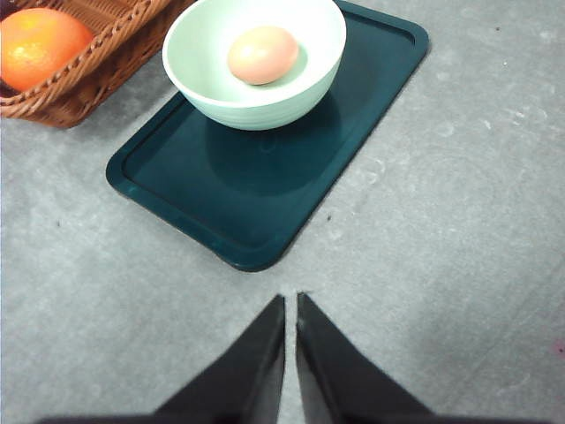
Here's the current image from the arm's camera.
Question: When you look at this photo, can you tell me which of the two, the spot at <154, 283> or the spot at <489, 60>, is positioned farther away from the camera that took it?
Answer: the spot at <489, 60>

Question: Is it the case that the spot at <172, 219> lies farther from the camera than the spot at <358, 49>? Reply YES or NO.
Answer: NO

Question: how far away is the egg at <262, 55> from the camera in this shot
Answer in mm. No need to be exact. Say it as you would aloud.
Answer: three hundred four millimetres

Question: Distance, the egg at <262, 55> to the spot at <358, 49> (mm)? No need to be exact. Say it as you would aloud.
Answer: one hundred three millimetres

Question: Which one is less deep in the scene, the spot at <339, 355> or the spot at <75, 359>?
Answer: the spot at <339, 355>

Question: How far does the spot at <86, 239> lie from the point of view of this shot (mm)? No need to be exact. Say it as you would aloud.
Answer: two hundred ninety-seven millimetres

